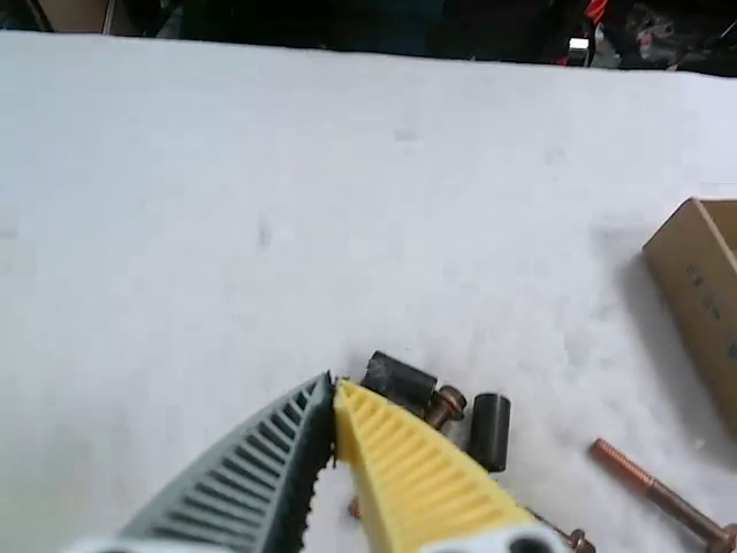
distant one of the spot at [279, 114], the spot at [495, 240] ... The spot at [279, 114]
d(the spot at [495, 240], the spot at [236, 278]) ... 15.9 cm
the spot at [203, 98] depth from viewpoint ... 38.9 cm
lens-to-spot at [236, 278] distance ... 30.3 cm
